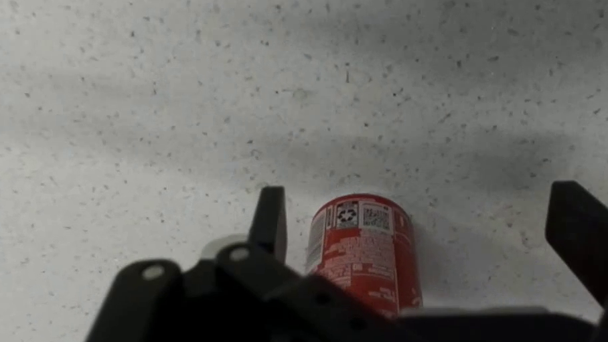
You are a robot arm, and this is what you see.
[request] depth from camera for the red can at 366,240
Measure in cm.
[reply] ~22.9 cm
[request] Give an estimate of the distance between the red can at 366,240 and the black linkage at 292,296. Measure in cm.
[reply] ~14.1 cm
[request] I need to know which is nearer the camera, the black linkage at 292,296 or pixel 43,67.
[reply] The black linkage at 292,296
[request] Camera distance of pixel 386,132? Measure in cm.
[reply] ~23.8 cm
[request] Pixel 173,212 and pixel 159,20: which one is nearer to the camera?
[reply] Pixel 159,20
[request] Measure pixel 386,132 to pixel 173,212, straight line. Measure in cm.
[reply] ~12.9 cm
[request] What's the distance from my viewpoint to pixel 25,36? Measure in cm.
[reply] ~22.8 cm
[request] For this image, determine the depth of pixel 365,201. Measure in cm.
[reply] ~25.2 cm
